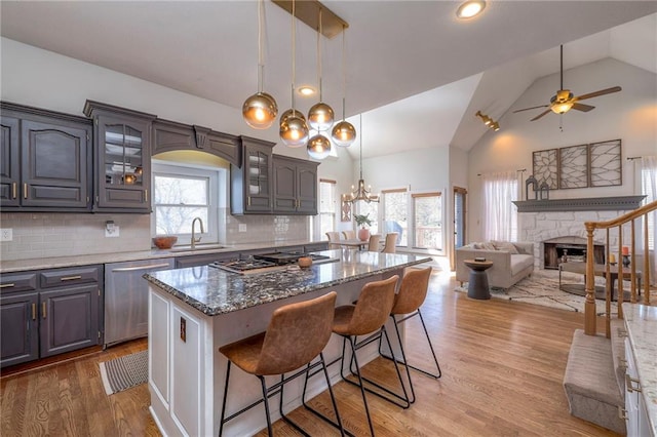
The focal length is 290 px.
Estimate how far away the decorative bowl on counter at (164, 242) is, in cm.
353.3
